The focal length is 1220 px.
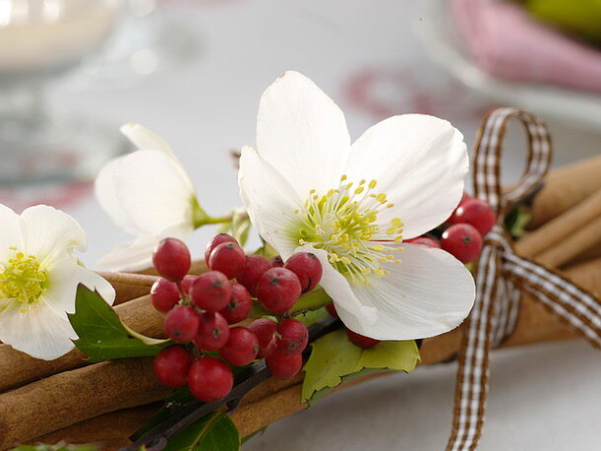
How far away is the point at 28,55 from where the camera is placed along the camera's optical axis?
0.73 metres

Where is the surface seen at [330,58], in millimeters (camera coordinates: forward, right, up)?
(918, 23, 125)

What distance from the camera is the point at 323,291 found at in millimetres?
432

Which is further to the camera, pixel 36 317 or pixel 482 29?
pixel 482 29

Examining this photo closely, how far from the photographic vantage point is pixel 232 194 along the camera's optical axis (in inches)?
27.8

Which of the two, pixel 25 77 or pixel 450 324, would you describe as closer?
pixel 450 324

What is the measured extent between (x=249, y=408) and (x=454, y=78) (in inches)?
19.4

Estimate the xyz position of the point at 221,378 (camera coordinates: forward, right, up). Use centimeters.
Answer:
(39, -3, -5)

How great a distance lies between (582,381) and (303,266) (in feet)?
0.61

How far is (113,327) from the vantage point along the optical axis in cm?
40

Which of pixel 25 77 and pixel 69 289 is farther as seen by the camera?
pixel 25 77

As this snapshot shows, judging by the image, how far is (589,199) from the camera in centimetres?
56

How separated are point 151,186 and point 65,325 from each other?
7cm

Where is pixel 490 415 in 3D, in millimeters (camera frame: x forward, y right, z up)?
(507, 80, -80)

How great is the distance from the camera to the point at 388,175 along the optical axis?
43 centimetres

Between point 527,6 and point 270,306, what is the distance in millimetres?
528

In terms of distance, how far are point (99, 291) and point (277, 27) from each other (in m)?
0.59

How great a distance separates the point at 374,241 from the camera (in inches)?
17.0

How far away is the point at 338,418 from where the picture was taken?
0.50 metres

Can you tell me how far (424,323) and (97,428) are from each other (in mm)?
119

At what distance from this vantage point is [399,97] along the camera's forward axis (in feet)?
2.82
